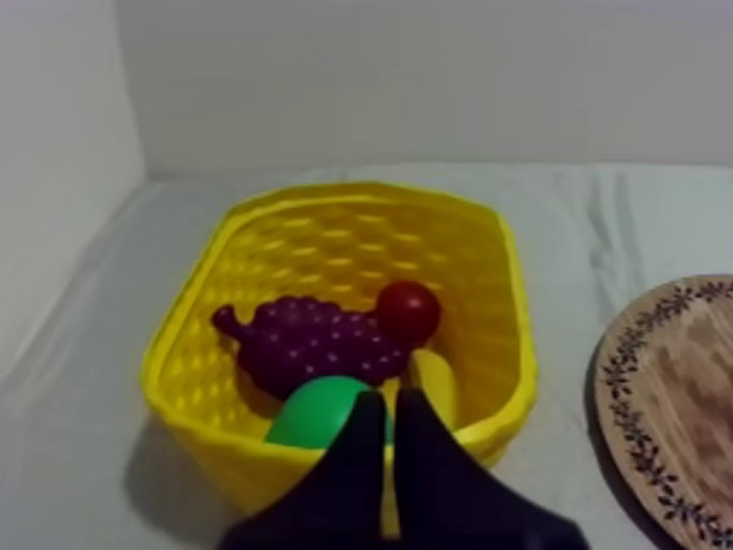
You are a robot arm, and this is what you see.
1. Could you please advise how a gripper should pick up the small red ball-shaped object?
Grip gently around its sides
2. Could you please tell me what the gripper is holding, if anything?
It doesn't appear to be holding anything
3. depth from camera for pixel (132, 265)
about 0.549 meters
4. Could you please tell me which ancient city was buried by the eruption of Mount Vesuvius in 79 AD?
Pompeii
5. Which one is more in the foreground, pixel (132, 321) or the grapes at pixel (309, 340)?
the grapes at pixel (309, 340)
6. How much distance separates the camera from the yellow basket at pixel (324, 205)?
about 0.405 meters
7. Between pixel (719, 405) and pixel (562, 180), which is nearer the lens?
pixel (719, 405)
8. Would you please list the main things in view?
Yellow basket, purple toy grapes, red round object, green rounded object, yellow object, round patterned board, gripper
